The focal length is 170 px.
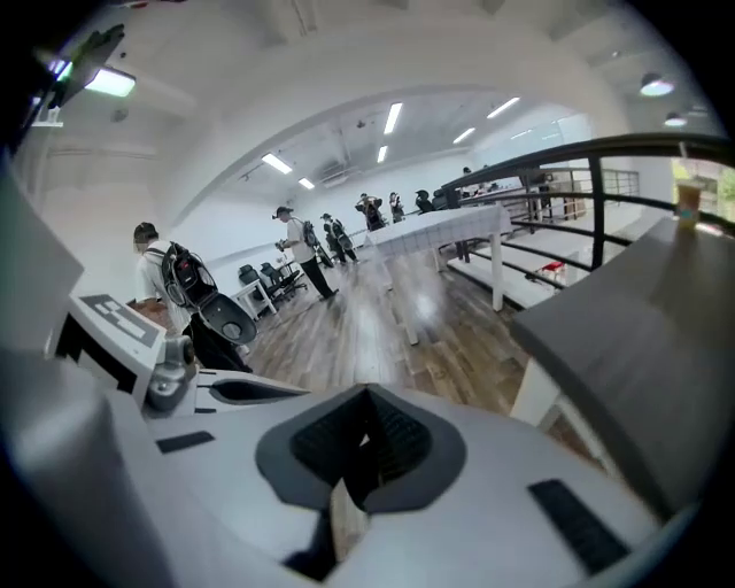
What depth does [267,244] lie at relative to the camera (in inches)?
162.72

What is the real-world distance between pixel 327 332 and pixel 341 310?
0.440 meters

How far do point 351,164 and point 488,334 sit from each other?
6191 mm

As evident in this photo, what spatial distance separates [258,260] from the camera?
3739 mm

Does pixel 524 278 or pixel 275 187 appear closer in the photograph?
pixel 524 278

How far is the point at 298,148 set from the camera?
326.1 centimetres

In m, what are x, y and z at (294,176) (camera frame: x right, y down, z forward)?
(-2.320, -3.765, 4.491)

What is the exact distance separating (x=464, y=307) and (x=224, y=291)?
3.676 m

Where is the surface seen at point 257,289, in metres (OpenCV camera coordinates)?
(-2.375, -0.164, 3.320)

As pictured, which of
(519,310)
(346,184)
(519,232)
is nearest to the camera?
(519,310)

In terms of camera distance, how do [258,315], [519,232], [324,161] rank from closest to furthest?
1. [519,232]
2. [258,315]
3. [324,161]

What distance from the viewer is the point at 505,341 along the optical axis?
2.947ft

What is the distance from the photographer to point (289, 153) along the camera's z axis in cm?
327.3

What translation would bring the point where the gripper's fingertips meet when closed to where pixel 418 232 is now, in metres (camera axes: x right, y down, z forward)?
(0.268, -0.400, 0.766)

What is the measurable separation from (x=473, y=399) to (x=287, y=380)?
4.497ft

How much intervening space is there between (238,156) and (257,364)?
90.67 inches

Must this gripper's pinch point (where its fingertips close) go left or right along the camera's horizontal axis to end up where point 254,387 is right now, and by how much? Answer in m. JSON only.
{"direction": "left", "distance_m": 0.084}

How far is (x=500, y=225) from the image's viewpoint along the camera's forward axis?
866 mm

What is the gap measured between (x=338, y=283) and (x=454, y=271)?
2.132 metres

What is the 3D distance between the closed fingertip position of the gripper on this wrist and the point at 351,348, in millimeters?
1388

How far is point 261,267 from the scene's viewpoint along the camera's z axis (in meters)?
3.740

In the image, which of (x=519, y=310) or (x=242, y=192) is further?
(x=242, y=192)

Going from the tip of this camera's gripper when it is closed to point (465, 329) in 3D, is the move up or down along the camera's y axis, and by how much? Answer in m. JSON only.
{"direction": "down", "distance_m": 0.172}

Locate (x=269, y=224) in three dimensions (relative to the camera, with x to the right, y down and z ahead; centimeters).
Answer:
(-291.2, -212.9, 442.0)

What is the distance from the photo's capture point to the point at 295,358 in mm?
1572

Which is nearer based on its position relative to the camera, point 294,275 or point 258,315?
point 258,315

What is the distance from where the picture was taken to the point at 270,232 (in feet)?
14.374
